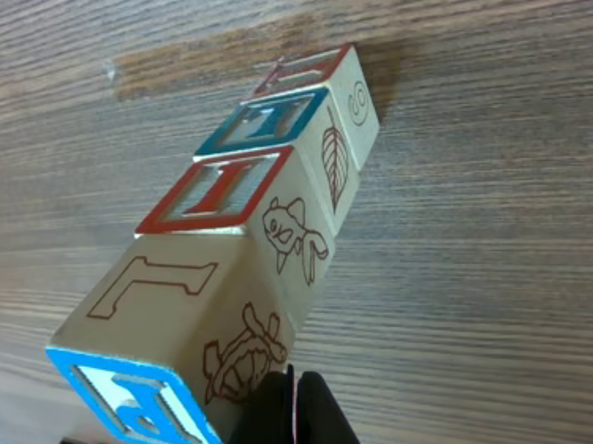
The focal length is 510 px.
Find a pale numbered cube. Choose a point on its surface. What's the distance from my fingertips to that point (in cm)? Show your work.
Where the fingertips would meet: at (292, 395), depth ≈ 9.5 cm
Pale numbered cube: at (177, 334), depth ≈ 7.9 cm
Forward = object depth - fingertip depth = 7.9 - 9.5 = -1.6 cm
Right of the fingertips ≈ -1.8 cm
Down from the fingertips ≈ -1.5 cm
Distance = √(forward² + right² + down²) = √((-1.6)² + (-1.8)² + (-1.5)²) = 2.8 cm
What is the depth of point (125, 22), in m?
0.18
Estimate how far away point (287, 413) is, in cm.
7.6
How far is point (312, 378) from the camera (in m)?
0.09
